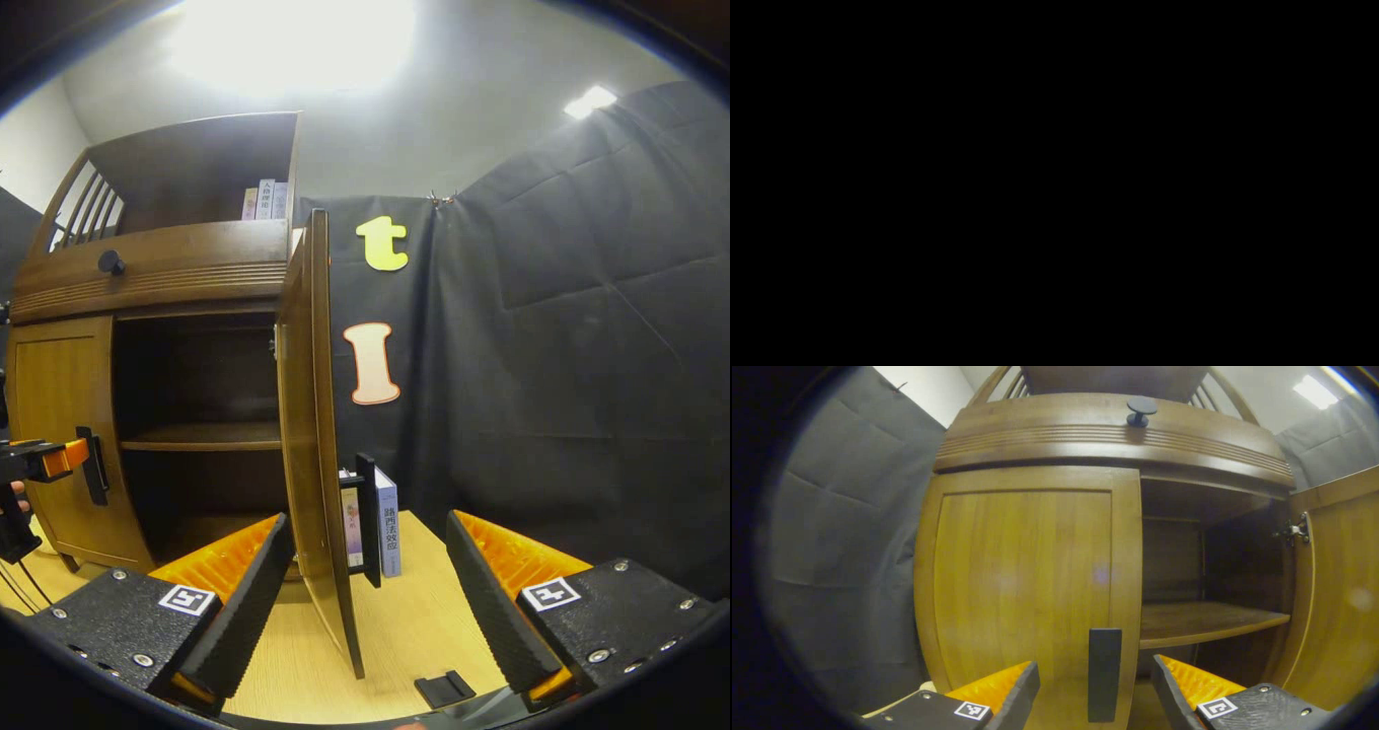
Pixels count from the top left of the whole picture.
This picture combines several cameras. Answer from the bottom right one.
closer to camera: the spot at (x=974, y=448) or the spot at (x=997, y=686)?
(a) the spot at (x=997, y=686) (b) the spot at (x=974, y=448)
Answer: a
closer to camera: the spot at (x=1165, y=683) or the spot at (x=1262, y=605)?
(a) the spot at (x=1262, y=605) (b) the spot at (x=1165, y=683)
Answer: b
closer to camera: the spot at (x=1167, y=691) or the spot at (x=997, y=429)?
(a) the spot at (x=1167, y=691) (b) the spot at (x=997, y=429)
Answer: a
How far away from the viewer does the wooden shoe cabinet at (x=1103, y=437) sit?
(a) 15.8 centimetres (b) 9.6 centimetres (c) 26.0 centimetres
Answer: c
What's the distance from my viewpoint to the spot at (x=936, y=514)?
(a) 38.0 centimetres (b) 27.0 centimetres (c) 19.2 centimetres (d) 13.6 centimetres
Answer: b
